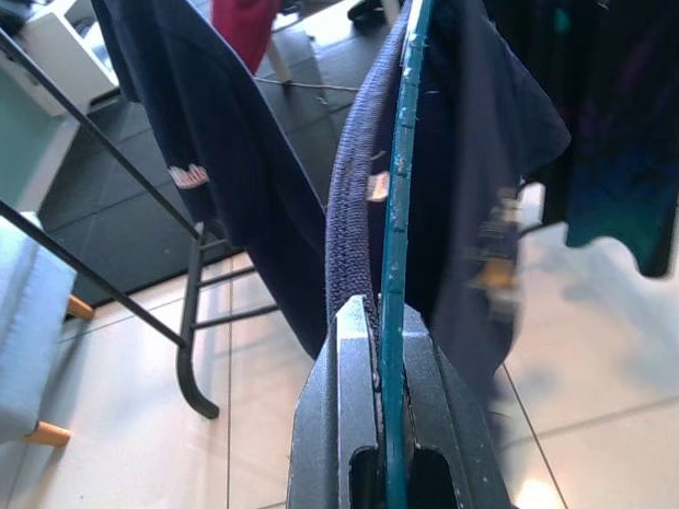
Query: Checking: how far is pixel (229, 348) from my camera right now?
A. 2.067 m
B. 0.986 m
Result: B.
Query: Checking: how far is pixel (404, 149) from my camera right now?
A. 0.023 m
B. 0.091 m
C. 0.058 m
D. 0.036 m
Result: B.
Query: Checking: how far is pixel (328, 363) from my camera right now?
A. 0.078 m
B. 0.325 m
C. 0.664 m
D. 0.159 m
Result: A.
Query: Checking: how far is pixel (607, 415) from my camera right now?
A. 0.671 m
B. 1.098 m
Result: A.
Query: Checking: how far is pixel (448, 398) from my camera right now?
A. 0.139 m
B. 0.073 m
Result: B.
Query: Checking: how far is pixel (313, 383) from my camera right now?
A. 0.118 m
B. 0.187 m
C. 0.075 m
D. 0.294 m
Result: C.
